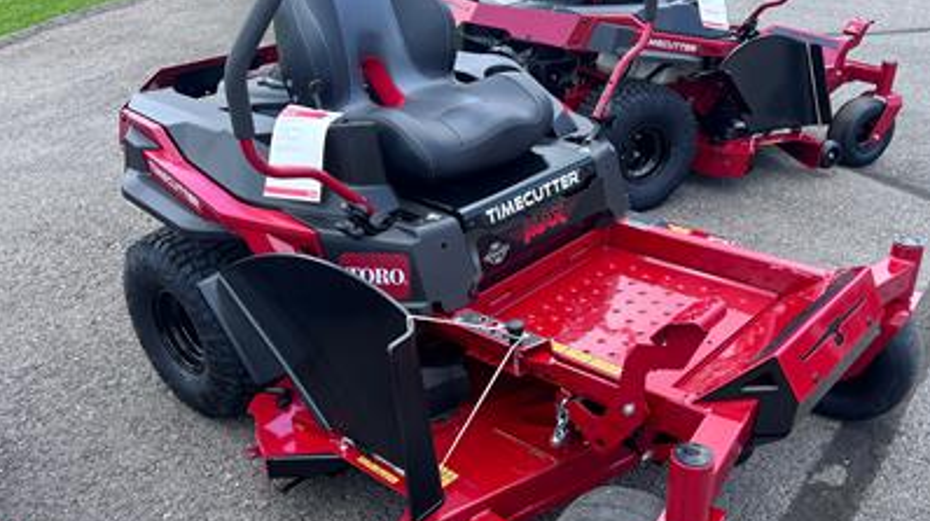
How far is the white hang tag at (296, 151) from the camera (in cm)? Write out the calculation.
Edges: (309, 107), (289, 200)
Real span ≈ 27.4 cm
Span in pixels = √((309 - 289)² + (200 - 107)²) = 95 px
Focal length ≈ 950 px
Distance = focal length × real span / span in pixels = 950 × 27.4 / 95 = 274.0 cm
